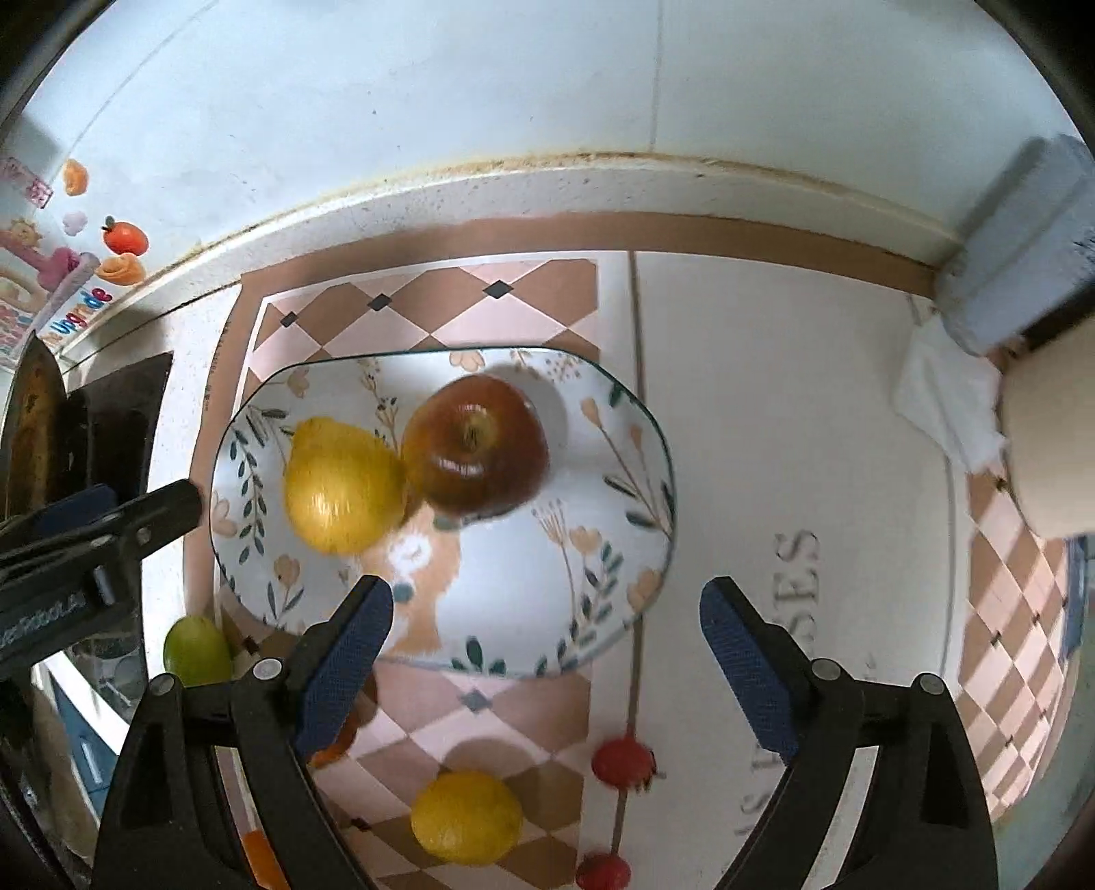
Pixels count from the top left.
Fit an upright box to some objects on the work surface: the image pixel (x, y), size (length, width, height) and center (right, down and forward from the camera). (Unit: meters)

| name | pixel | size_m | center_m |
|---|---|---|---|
| small red pomegranate | [624, 763] | [0.037, 0.027, 0.023] | [0.041, 0.159, 0.167] |

